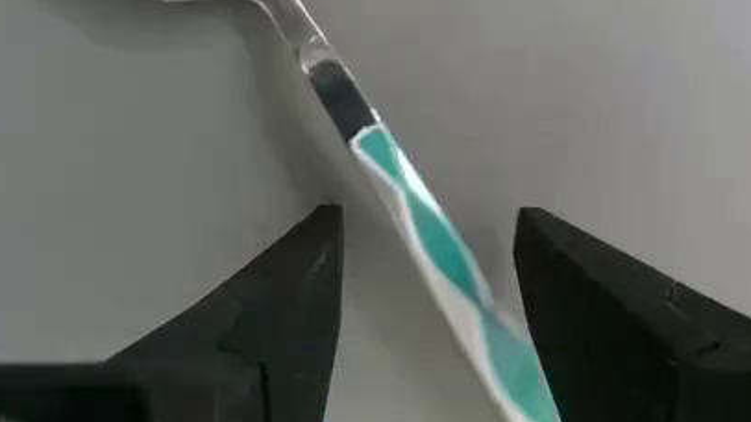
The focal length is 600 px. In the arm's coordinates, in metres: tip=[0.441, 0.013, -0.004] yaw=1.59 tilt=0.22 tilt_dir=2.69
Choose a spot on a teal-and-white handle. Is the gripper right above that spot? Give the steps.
Teal-and-white handle: at (409, 204)
Spot straight below the gripper: (445, 237)
Gap right in the image ≈ -0.008 m
Gap up in the image ≈ 0.009 m
Image right, in the arm's axes = (cos(yaw), sin(yaw)) = (cos(1.59), sin(1.59)) = (-0.019, 1.000)
Image up, in the arm's axes = (-sin(yaw), cos(yaw)) = (-1.000, -0.019)
Move = gap right * image right + gap up * image up = -0.008 * (-0.019, 1.000) + 0.009 * (-1.000, -0.019) = (-0.009, -0.008) m
Goal = tip + move = (0.441, 0.013) + (-0.009, -0.008) = (0.432, 0.005) m
Distance to move = sqrt((-0.009)^2 + (-0.008)^2) = 0.012 m
Lined up (within 0.02 m)? 0.012 < 0.02, so yes
